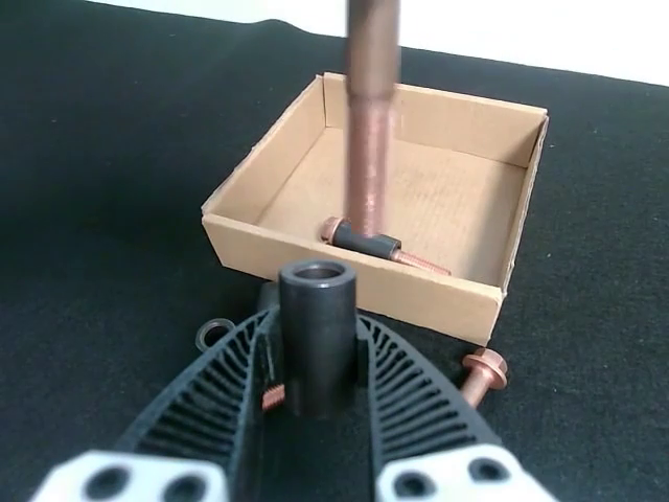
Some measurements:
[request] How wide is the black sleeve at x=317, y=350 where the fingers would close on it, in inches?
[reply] 0.7
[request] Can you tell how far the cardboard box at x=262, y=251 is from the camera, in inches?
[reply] 9.4
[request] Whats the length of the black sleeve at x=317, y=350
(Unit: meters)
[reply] 0.039
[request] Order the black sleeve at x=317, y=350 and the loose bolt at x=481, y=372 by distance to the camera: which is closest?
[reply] black sleeve
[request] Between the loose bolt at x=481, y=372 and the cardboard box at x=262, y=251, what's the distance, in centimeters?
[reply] 11.8
